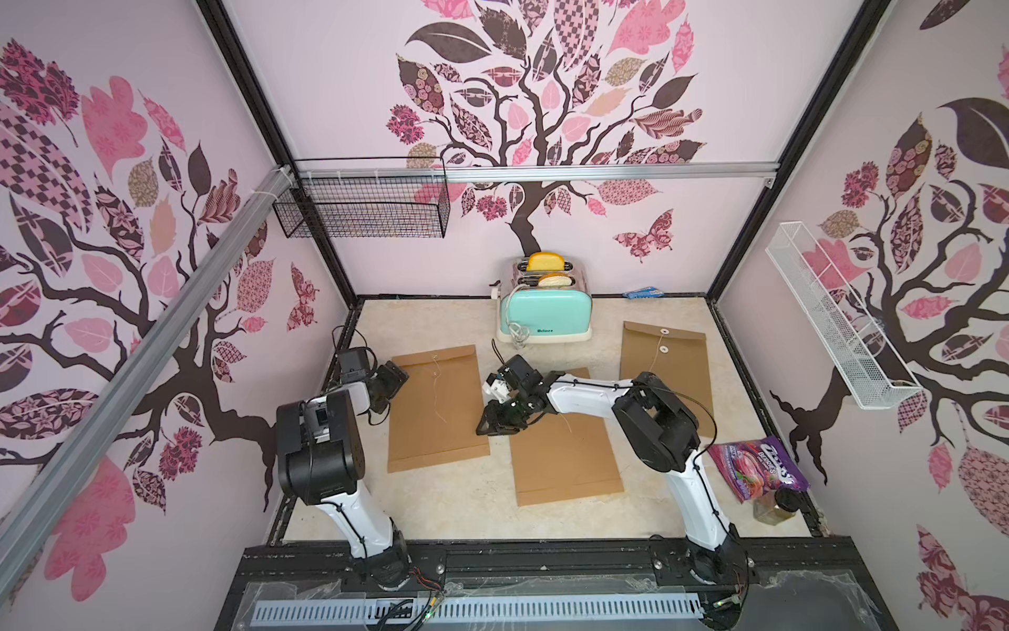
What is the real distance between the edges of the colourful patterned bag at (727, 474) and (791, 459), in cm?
15.9
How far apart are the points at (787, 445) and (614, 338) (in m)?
0.504
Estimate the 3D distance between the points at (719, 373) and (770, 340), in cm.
17.4
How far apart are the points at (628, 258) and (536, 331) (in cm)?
38.0
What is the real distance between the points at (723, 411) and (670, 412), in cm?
50.4
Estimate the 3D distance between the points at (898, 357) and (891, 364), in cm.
2.2
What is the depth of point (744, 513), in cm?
82.4
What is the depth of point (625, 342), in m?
1.119
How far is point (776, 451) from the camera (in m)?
0.890
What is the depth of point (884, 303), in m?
0.697
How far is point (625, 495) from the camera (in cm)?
84.5
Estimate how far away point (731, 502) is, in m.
0.835
